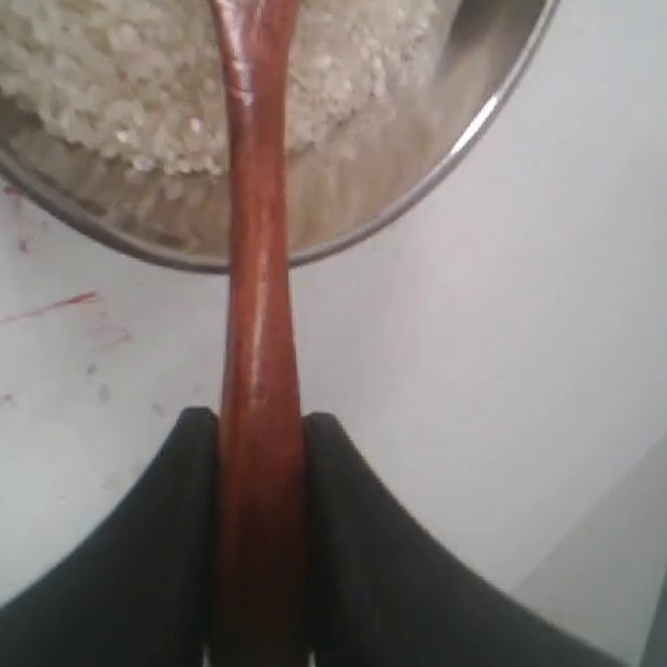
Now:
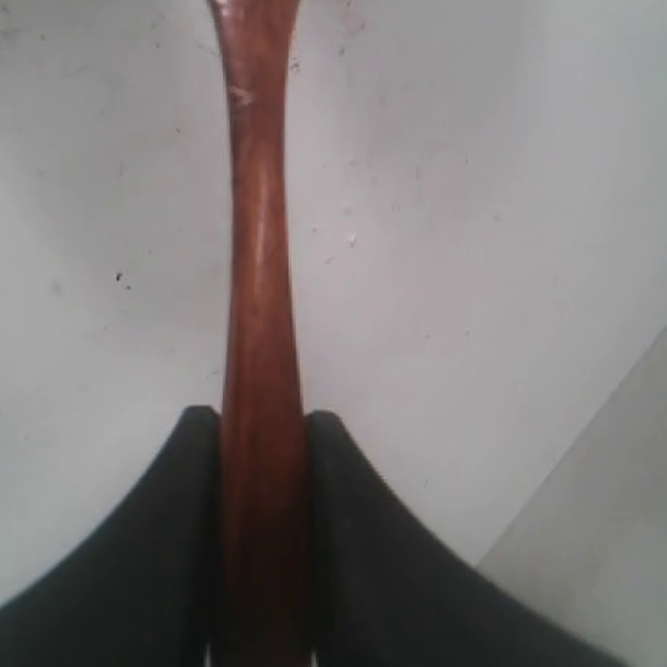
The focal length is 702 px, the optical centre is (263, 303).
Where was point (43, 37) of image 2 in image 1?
out of view
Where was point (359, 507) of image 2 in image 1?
on the gripper
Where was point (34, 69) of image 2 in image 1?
out of view
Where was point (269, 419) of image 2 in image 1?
moved
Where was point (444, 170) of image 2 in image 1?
hidden
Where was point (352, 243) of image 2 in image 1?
hidden
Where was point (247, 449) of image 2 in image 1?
moved
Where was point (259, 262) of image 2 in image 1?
moved
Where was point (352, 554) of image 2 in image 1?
on the gripper
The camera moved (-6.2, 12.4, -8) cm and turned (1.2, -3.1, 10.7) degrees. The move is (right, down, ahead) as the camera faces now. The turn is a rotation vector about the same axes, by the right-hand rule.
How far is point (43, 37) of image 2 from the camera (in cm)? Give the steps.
Match in image 1: out of view, so can't triangulate
Depth ≈ 21.7 cm
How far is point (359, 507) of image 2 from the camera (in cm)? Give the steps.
Match in image 1: it moves with the camera, so can't triangulate
Depth ≈ 8.7 cm
